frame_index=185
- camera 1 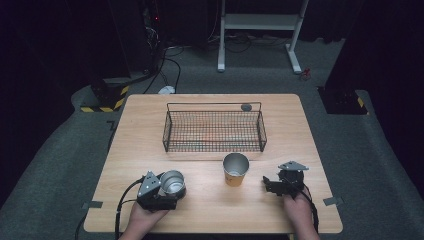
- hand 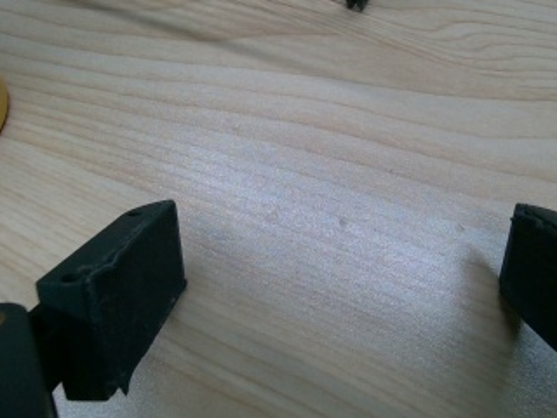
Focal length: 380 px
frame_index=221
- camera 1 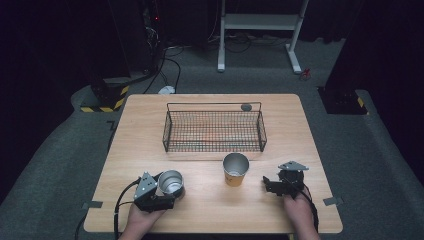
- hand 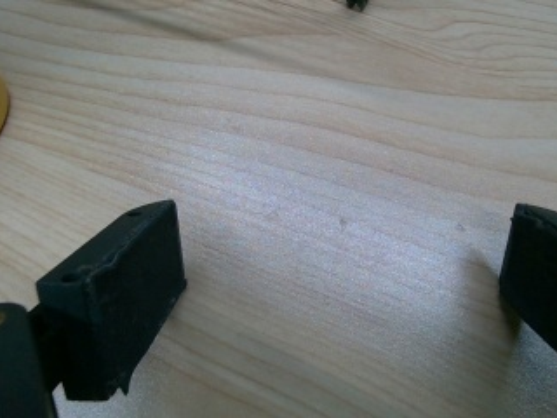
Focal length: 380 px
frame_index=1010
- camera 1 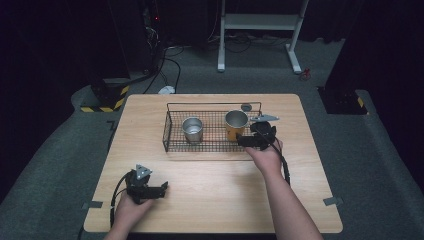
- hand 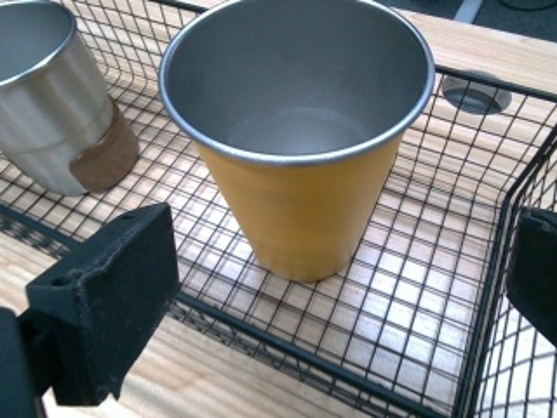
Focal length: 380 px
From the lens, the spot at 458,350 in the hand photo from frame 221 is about nine centimetres away.
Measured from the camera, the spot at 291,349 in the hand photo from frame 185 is nine centimetres away.
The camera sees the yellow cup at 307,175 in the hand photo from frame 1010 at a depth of ten centimetres.
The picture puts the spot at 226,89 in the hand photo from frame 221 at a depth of thirteen centimetres.
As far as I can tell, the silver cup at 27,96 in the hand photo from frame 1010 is eighteen centimetres from the camera.
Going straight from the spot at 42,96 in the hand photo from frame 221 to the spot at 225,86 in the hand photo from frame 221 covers six centimetres.
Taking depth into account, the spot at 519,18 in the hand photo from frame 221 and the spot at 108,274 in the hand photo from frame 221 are seventeen centimetres apart.
